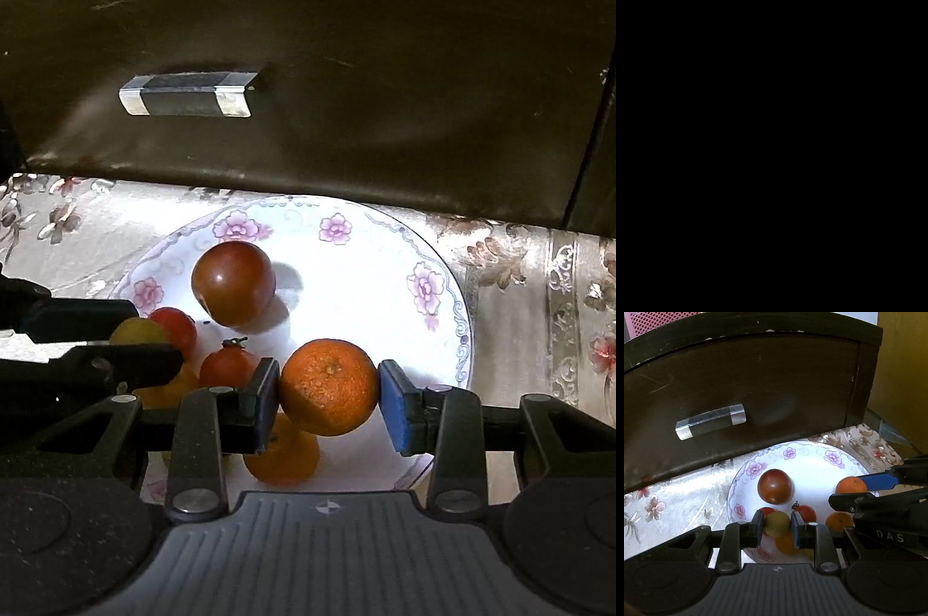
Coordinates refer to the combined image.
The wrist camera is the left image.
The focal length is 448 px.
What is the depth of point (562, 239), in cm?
23.7
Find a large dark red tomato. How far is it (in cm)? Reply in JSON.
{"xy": [233, 284], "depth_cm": 20.5}
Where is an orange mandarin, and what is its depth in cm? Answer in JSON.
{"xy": [329, 388], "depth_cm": 12.5}
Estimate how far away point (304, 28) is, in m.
0.202
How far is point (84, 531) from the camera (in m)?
0.044
